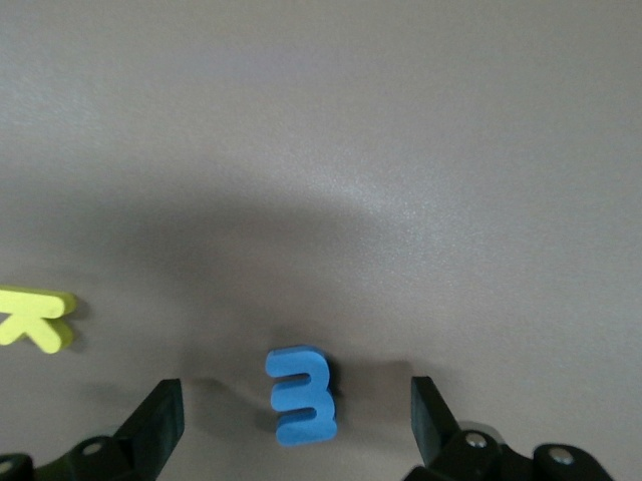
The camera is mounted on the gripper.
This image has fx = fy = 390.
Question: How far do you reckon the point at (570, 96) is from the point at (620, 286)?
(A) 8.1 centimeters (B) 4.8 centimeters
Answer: A

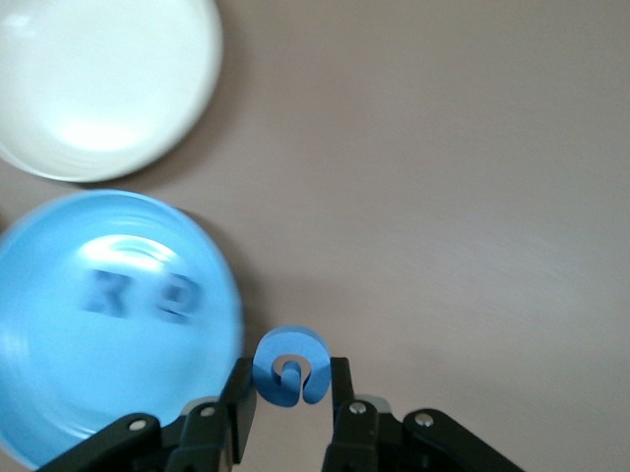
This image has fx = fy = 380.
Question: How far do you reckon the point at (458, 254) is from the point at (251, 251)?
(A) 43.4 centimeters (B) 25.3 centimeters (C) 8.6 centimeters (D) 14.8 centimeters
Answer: D

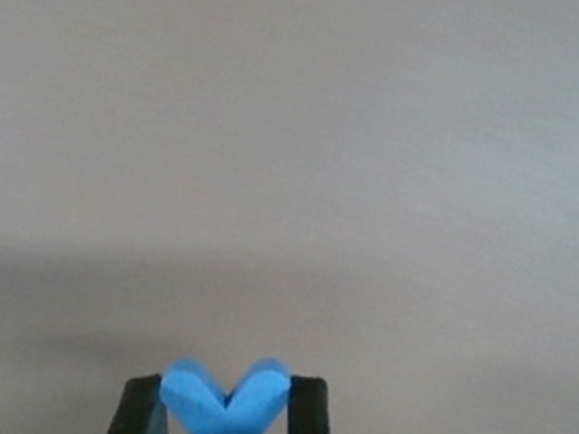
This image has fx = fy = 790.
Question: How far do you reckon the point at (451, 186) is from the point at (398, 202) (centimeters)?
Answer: 1.9 centimeters

